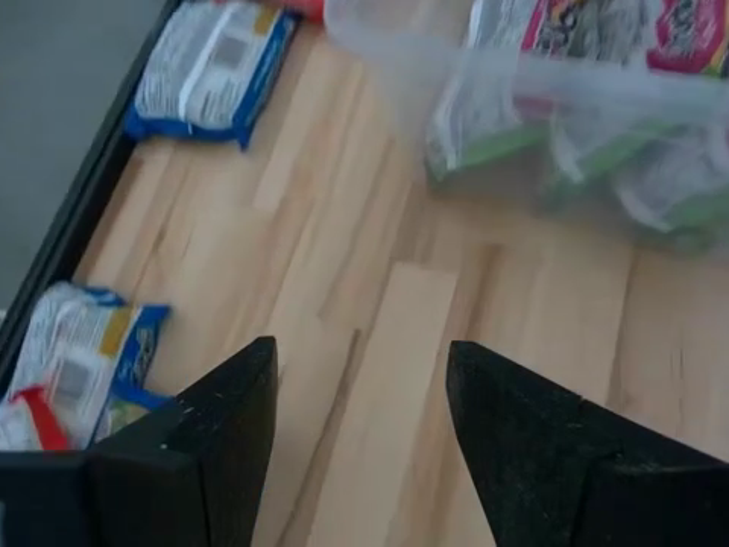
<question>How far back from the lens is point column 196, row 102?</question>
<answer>Approximately 14.6 inches.</answer>
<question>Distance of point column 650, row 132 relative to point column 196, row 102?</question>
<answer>The distance is about 11.9 inches.</answer>
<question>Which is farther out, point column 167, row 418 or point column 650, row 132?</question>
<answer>Point column 650, row 132 is farther.</answer>
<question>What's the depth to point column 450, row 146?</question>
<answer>Roughly 11.1 inches.</answer>
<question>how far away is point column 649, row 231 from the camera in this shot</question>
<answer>The camera is 11.0 inches from point column 649, row 231.</answer>
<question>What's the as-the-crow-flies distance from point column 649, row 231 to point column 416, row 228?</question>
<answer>Straight line: 5.1 inches.</answer>
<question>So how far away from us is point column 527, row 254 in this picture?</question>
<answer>12.0 inches or so.</answer>
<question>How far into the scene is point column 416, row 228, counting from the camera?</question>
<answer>Depth: 12.9 inches.</answer>
